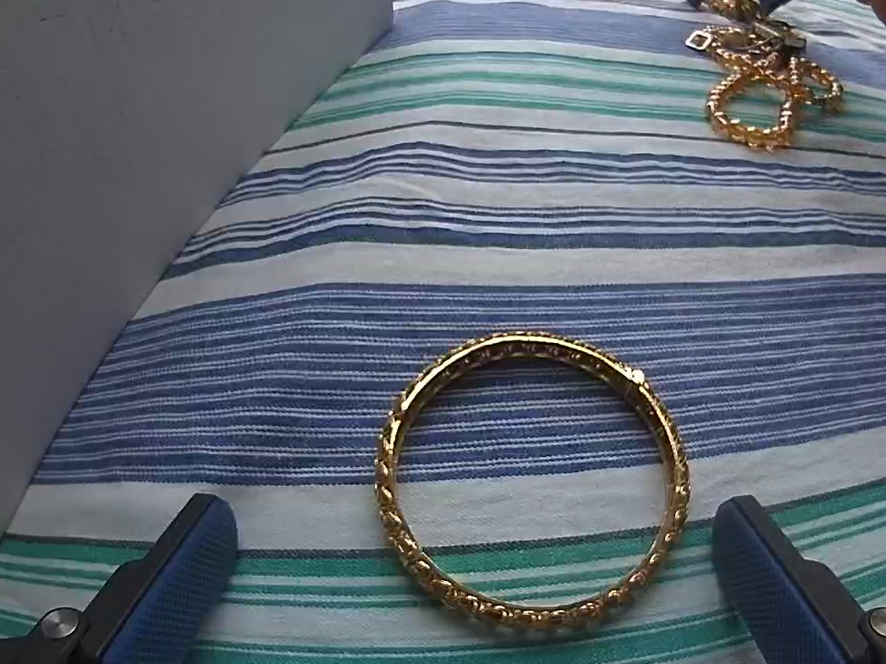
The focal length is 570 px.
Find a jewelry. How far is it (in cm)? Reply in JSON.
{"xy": [500, 346], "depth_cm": 13.2}
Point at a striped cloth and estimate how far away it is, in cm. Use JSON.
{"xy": [865, 342], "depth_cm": 13.8}
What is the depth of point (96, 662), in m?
0.06
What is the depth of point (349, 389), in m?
0.13
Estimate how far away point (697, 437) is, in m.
0.12
